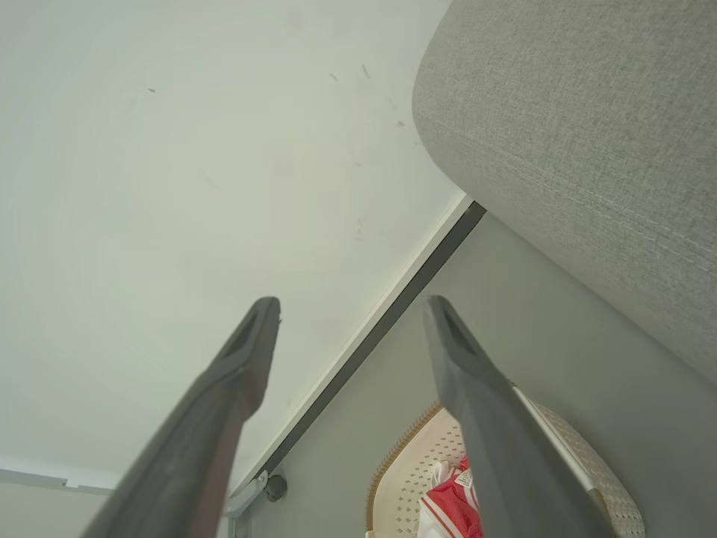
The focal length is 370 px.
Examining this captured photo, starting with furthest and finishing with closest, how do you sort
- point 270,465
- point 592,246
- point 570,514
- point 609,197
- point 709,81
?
point 270,465 > point 592,246 > point 609,197 > point 709,81 > point 570,514

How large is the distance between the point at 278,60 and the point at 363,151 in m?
0.177

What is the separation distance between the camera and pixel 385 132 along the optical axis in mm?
602

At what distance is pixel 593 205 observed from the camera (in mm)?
200

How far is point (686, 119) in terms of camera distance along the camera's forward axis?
0.152 m

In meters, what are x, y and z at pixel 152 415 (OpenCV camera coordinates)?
(-0.487, 0.347, 0.824)

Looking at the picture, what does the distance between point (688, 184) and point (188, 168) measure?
0.601 m

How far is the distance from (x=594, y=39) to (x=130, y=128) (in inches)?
22.53

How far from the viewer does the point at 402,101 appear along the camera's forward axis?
0.582 m

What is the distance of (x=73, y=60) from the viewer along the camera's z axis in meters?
0.477

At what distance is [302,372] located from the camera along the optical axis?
2.772 feet

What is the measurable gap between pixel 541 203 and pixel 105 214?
24.89 inches

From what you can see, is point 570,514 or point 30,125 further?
point 30,125

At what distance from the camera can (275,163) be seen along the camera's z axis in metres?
0.596

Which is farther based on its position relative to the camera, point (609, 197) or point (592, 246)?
point (592, 246)

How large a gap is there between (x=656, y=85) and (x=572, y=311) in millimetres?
399

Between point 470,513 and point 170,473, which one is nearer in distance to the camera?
point 170,473

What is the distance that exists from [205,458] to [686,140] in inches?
8.34

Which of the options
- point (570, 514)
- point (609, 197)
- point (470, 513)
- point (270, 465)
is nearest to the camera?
point (570, 514)

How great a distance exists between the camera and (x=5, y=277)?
59.9 centimetres

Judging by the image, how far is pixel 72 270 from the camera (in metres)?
0.621

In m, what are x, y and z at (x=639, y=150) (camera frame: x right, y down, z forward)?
(0.135, -0.057, 0.170)

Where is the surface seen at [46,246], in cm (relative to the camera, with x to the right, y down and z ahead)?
(-51.6, -3.7, 59.1)
